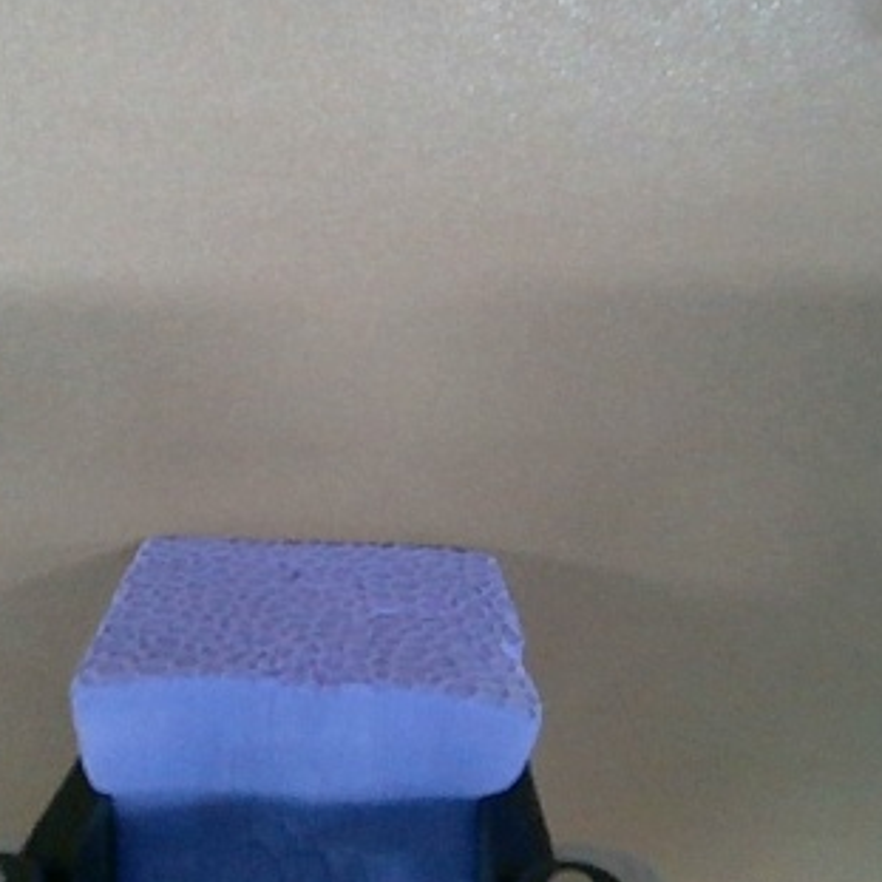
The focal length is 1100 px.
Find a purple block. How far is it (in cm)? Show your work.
Position in the image: (324, 673)
Endpoints: (81, 668), (526, 674)
Apparent size = sqrt((526 - 81)**2 + (674 - 668)**2) = 445 px
Physical size ~ 5.4 cm
Depth = focal length * physical size / apparent size = 1100 * 5.4 / 445 = 13.3 cm
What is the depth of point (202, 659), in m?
0.134
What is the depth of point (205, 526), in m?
0.186
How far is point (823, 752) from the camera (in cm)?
20.4
